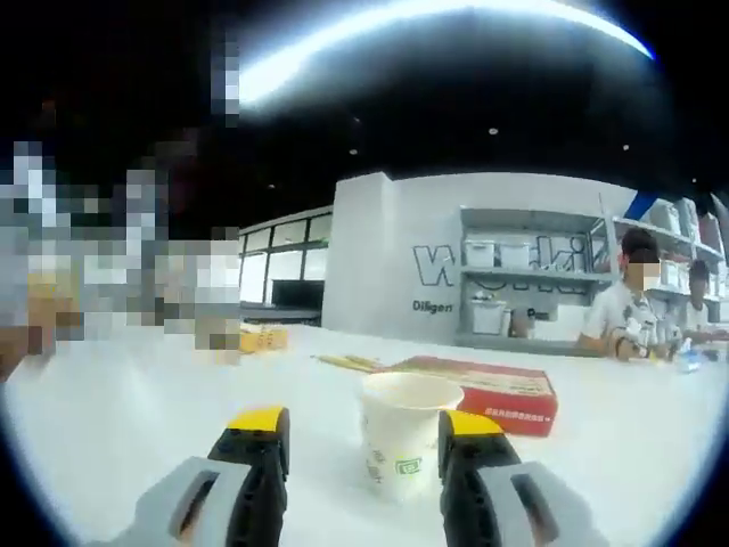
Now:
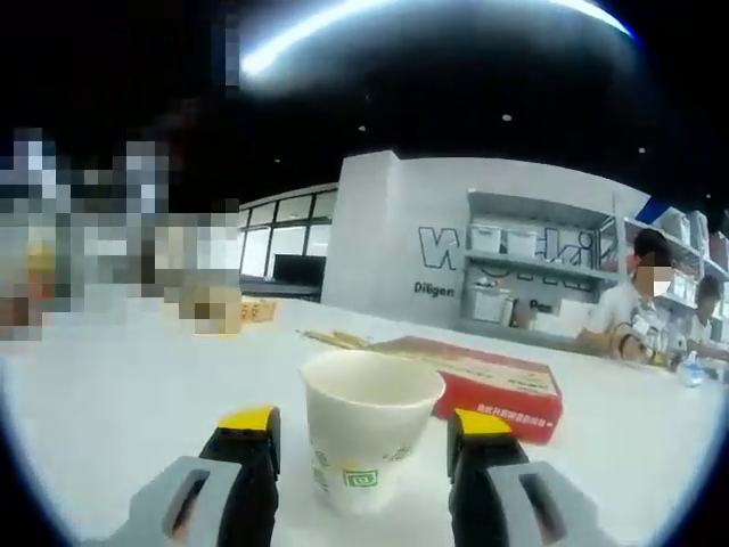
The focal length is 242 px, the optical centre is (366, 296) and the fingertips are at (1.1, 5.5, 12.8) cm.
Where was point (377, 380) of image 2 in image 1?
[417, 391]
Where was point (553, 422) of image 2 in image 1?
[550, 417]
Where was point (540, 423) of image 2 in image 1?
[539, 419]
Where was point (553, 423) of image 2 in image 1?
[550, 418]
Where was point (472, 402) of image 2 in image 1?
[480, 407]
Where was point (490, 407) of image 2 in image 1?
[496, 409]
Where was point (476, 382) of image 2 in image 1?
[483, 390]
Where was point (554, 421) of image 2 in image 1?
[551, 416]
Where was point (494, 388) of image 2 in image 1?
[498, 393]
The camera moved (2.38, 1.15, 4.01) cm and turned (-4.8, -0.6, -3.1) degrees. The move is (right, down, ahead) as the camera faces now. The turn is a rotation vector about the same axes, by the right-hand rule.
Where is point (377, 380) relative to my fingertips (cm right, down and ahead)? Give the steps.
Match in image 1: (417, 391)
Lens distortion: too large to triangulate
Depth ≈ 12.2 cm
Right of the camera ≈ 0.6 cm
Down from the camera ≈ 4.4 cm
From the fingertips = (right, down, depth) - fingertips = (0.6, 4.4, 12.2) - (1.1, 5.5, 12.8) = (-0.5, -1.1, -0.6) cm
Between the fingers? maybe
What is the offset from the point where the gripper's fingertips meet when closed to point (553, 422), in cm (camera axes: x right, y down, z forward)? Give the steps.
Match in image 1: (550, 417)
Lens distortion: too large to triangulate
Depth ≈ 14.2 cm
Right of the camera ≈ 16.3 cm
Down from the camera ≈ 11.0 cm
From the fingertips = (right, down, depth) - fingertips = (16.3, 11.0, 14.2) - (1.1, 5.5, 12.8) = (15.2, 5.5, 1.4) cm
Between the fingers? no
